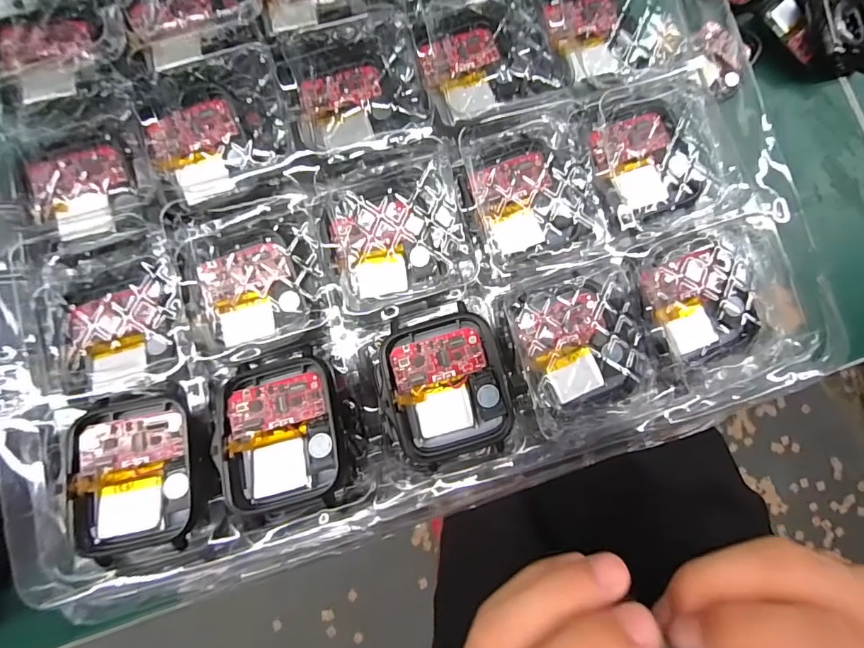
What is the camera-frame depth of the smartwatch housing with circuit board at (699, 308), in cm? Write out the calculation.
Edges: (683, 243), (732, 351)
Physical size across the line of sight ≈ 4.2 cm
Apparent size = √((732 - 683)² + (351 - 243)²) = 119 px
Focal length ≈ 470 px
Depth = focal length · physical size / apparent size = 470 · 4.2 / 119 = 16.6 cm
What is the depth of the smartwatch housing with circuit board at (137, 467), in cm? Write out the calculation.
Edges: (131, 396), (131, 552)
Physical size across the line of sight ≈ 4.9 cm
Apparent size = 552 - 396 = 156 px
Depth = focal length · physical size / apparent size = 470 · 4.9 / 156 = 14.8 cm
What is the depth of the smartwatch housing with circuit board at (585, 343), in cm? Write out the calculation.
Edges: (579, 276), (613, 403)
Physical size across the line of sight ≈ 4.6 cm
Apparent size = √((613 - 579)² + (403 - 276)²) = 131 px
Depth = focal length · physical size / apparent size = 470 · 4.6 / 131 = 16.5 cm
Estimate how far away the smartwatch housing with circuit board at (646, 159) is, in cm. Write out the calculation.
Edges: (620, 110), (661, 216)
Physical size across the line of sight ≈ 4.2 cm
Apparent size = √((661 - 620)² + (216 - 110)²) = 114 px
Depth = focal length · physical size / apparent size = 470 · 4.2 / 114 = 17.3 cm
